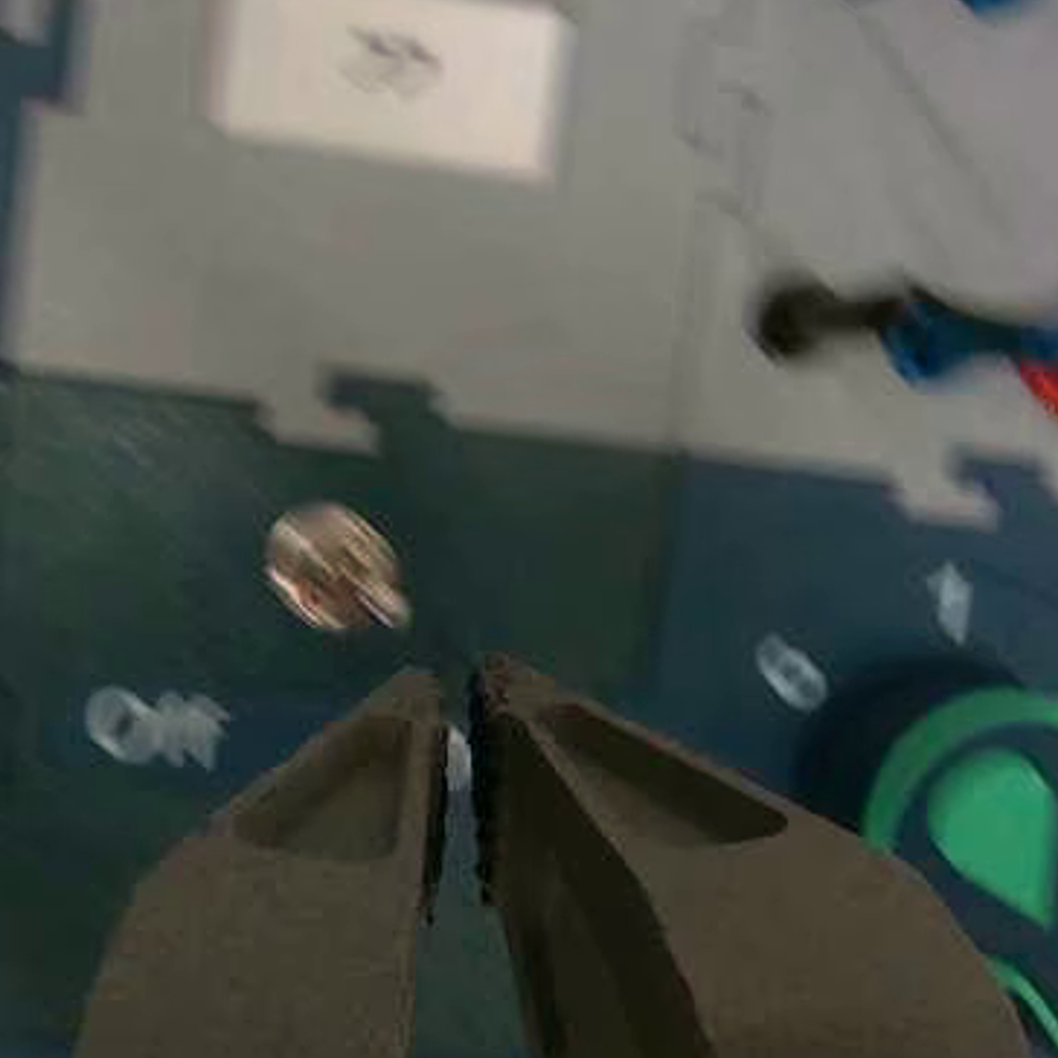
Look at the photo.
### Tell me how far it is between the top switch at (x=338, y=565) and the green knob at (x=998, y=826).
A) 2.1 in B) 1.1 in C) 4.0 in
C

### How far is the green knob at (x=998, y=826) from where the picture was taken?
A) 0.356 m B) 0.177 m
B

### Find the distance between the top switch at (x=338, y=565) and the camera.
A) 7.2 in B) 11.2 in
A

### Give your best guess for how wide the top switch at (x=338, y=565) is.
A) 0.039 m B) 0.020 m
B

